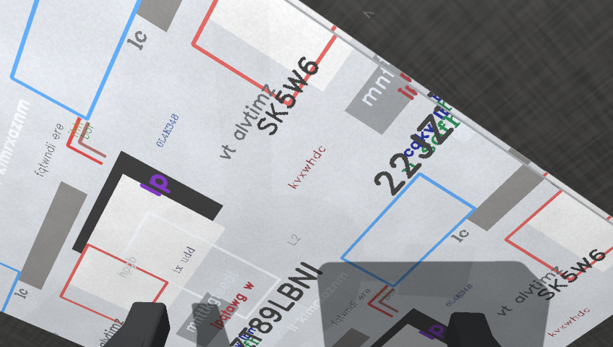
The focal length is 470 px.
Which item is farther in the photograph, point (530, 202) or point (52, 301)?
point (52, 301)

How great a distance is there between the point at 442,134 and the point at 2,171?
0.140 meters

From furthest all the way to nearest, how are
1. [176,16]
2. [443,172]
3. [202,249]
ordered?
[202,249]
[443,172]
[176,16]

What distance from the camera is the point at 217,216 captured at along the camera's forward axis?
0.156 metres

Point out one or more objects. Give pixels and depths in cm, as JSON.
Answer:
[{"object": "book", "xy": [268, 188], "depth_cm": 15.0}]

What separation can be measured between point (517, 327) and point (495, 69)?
0.328 feet

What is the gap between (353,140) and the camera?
5.49 inches

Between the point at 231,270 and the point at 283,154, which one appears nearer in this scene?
the point at 283,154

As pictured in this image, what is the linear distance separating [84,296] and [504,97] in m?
0.166

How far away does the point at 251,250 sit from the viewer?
16.3 centimetres

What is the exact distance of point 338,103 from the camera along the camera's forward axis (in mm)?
134

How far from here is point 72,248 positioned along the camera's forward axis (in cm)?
16.6

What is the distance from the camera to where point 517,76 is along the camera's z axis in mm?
140

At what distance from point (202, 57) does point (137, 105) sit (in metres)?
0.026

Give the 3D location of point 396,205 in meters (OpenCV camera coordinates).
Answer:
(0.029, 0.010, 0.151)

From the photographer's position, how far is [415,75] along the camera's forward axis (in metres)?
0.141

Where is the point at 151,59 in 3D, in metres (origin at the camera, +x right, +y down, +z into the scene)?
(-0.043, -0.032, 0.130)

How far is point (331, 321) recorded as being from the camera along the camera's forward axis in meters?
0.179
